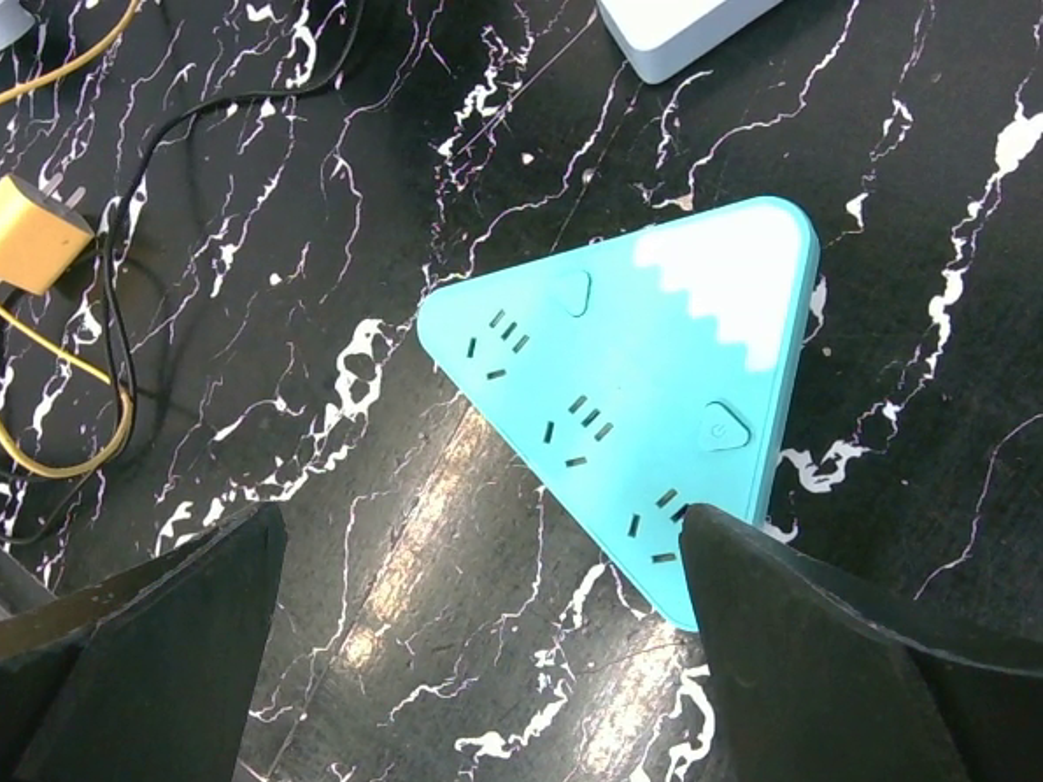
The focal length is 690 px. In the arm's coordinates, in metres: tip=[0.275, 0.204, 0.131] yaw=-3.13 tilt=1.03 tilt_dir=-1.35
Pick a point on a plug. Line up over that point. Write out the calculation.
Plug: at (23, 235)
Where the gripper would land: (571, 514)
Offset right in the picture ≈ -0.256 m
Offset up in the picture ≈ 0.132 m
Picture right, in the arm's axes = (cos(yaw), sin(yaw)) = (cos(-3.13), sin(-3.13)) = (-1.000, -0.012)
Picture up, in the arm's axes = (-sin(yaw), cos(yaw)) = (0.012, -1.000)
Move = offset right × picture right + offset up × picture up = -0.256 × (-1.000, -0.012) + 0.132 × (0.012, -1.000) = (0.258, -0.129) m
Goal = tip + move = (0.275, 0.204) + (0.258, -0.129) = (0.533, 0.075) m
Length of the move = √(0.258² + (-0.129)²) = 0.288 m
Lined up before moving (within 0.02 m)? 0.288 ≥ 0.02, so no
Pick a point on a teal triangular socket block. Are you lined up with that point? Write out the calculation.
Teal triangular socket block: at (628, 360)
Where the gripper would land: (571, 514)
Offset right in the picture ≈ 0.023 m
Offset up in the picture ≈ 0.049 m
Picture right, in the arm's axes = (cos(yaw), sin(yaw)) = (cos(-3.13), sin(-3.13)) = (-1.000, -0.012)
Picture up, in the arm's axes = (-sin(yaw), cos(yaw)) = (0.012, -1.000)
Move = offset right × picture right + offset up × picture up = 0.023 × (-1.000, -0.012) + 0.049 × (0.012, -1.000) = (-0.022, -0.049) m
Goal = tip + move = (0.275, 0.204) + (-0.022, -0.049) = (0.253, 0.155) m
Length of the move = √((-0.022)² + (-0.049)²) = 0.054 m
Lined up (within 0.02 m)? 0.054 ≥ 0.02, so no
